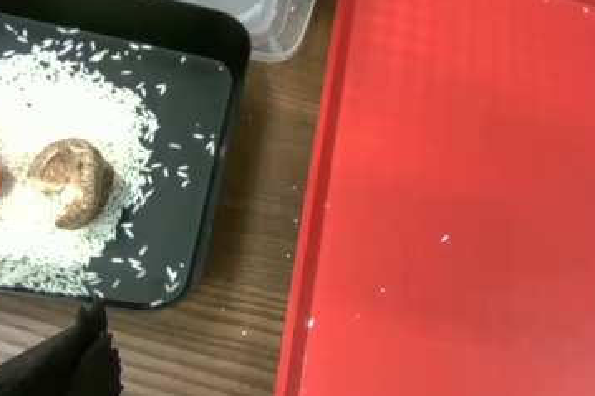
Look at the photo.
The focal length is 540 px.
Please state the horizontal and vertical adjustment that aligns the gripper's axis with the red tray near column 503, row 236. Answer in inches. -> Right 3.5in, down 5.3in
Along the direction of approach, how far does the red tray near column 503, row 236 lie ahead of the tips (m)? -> 0.238m
